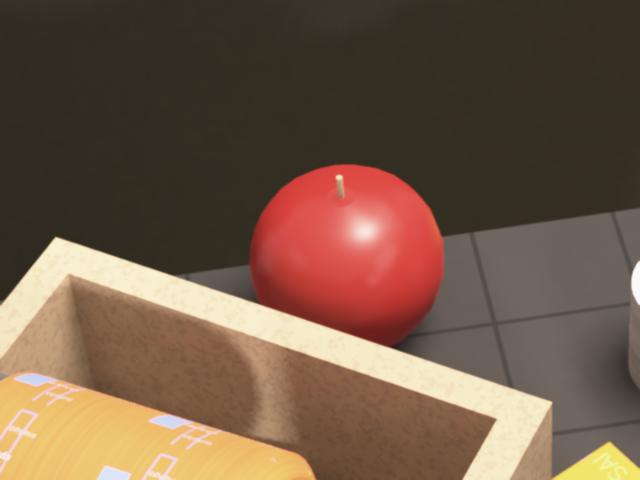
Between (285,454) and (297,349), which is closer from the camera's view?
(285,454)

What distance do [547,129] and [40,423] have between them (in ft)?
2.14

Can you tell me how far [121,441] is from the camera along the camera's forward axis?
66.5 cm

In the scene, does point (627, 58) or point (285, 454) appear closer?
point (285, 454)

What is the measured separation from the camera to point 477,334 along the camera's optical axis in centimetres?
85.0

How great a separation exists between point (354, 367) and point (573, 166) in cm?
58.0

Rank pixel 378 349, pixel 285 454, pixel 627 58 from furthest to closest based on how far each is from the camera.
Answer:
pixel 627 58
pixel 378 349
pixel 285 454

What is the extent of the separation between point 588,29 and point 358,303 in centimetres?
46.7

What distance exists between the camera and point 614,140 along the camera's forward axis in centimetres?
128.8

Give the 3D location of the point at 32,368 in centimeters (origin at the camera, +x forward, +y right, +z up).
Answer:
(78.2, -10.5, -4.7)

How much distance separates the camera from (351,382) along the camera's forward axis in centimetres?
74.8

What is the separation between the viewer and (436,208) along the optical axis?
51.52 inches

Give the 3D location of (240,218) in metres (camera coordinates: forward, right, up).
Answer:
(1.293, -0.048, 0.013)

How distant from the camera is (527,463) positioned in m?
0.72

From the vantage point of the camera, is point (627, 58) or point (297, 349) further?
point (627, 58)

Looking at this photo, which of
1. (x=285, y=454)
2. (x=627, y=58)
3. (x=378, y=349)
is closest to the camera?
(x=285, y=454)

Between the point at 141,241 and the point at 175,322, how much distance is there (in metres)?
0.53

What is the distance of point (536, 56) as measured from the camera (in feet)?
4.04

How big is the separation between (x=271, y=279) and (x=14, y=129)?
444 mm

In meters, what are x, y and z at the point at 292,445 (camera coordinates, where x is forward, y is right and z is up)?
(0.793, -0.010, -0.076)

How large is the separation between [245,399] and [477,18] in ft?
1.55

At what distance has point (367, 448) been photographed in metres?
0.77

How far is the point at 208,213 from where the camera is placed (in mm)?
1286
